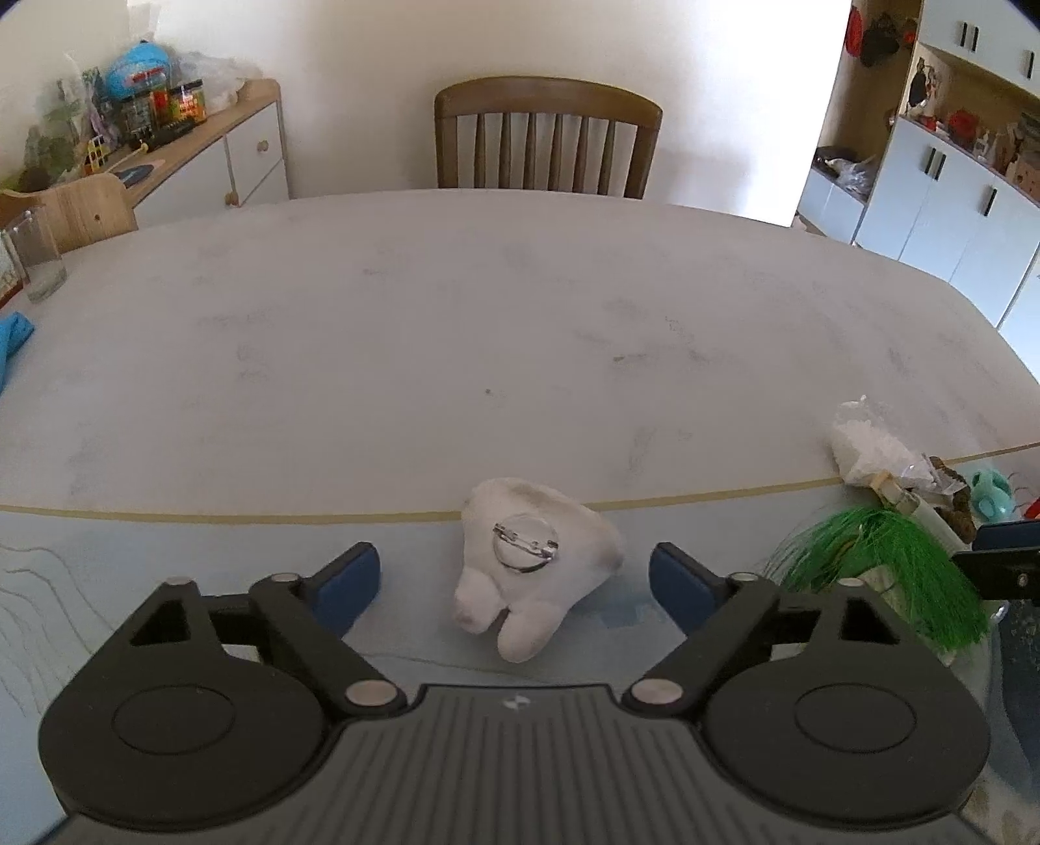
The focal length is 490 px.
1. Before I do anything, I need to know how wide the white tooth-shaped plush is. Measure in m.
0.044 metres
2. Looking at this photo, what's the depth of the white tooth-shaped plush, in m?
0.145 metres
